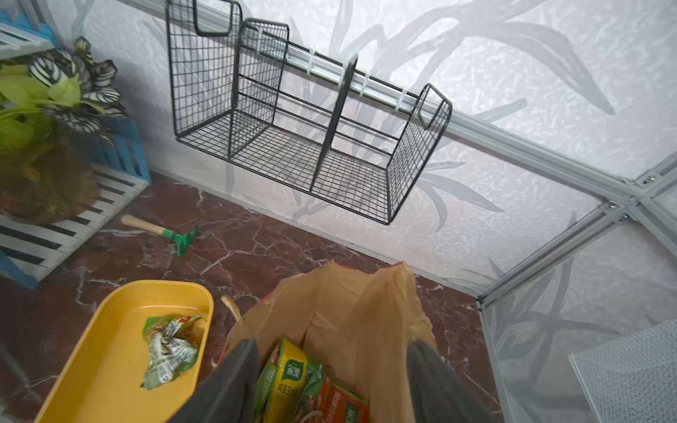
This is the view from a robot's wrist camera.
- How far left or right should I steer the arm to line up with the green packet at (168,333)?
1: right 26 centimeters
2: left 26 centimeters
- 2
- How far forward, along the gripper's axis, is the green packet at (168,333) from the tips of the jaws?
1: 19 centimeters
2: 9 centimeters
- 1
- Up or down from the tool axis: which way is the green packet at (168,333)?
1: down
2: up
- 1
